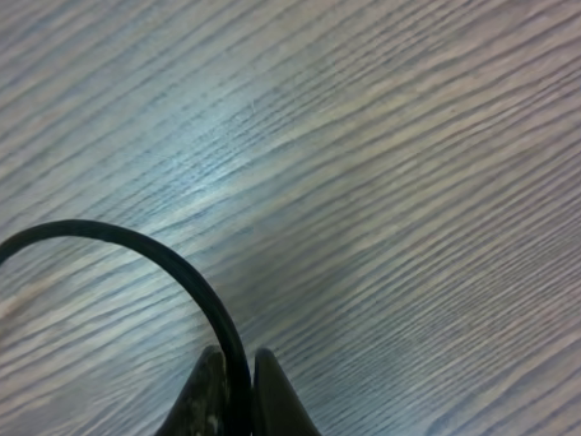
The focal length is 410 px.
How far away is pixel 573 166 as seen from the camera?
233 mm

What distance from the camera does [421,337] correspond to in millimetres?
220

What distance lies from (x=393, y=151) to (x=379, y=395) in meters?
0.126

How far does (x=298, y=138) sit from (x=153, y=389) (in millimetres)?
147

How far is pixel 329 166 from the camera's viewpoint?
21.6 cm

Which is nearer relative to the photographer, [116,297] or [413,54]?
[116,297]

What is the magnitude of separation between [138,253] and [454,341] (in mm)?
168

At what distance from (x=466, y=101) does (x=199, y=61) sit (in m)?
0.141

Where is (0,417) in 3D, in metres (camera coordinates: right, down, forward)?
(-0.144, 0.100, 0.191)

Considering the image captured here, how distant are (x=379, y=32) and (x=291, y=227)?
0.368ft

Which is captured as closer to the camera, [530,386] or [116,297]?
[116,297]

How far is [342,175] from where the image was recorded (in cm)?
21.7

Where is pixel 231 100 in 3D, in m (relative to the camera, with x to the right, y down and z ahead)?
(-0.031, -0.060, 0.210)

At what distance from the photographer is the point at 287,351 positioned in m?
0.211

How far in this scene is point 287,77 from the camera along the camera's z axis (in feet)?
0.703

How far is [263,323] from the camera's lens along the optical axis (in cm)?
20.9

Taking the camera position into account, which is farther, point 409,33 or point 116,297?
point 409,33

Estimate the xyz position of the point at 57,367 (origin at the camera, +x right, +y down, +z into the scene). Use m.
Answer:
(-0.116, 0.075, 0.195)

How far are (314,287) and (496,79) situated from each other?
146mm

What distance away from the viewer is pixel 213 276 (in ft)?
0.678

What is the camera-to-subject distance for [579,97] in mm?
234
